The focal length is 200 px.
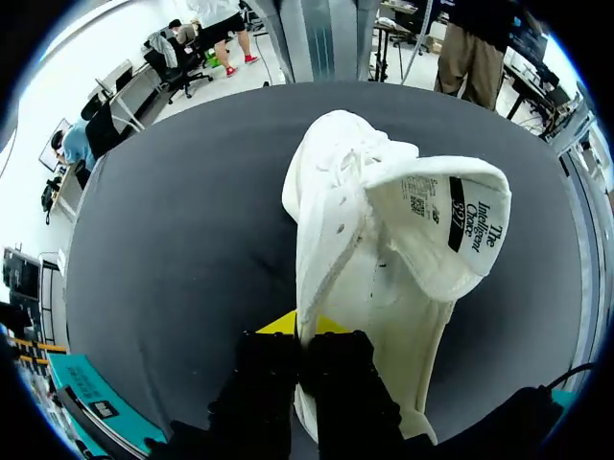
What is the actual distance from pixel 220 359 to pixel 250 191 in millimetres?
206

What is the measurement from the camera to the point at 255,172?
0.251 m

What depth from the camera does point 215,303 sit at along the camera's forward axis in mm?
204

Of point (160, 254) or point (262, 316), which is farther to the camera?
point (160, 254)

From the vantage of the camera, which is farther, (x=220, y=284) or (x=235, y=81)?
(x=235, y=81)

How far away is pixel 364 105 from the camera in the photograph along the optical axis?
270 mm

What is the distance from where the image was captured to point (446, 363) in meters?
0.145

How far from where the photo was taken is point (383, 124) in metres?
0.252

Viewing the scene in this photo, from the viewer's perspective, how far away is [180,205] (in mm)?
256

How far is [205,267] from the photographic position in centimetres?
21.9

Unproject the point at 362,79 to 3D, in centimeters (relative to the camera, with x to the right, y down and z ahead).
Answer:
(21.6, -59.5, 58.1)

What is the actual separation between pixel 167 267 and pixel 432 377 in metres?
0.349

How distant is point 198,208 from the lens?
0.814 feet

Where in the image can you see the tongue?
[441, 221]

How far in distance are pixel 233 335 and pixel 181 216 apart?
0.178 metres

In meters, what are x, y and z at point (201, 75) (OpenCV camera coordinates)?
(-1.401, -2.168, 1.827)

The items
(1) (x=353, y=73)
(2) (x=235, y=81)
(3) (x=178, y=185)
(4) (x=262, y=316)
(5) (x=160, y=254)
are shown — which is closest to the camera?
(4) (x=262, y=316)

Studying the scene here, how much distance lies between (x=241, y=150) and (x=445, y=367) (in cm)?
38.4
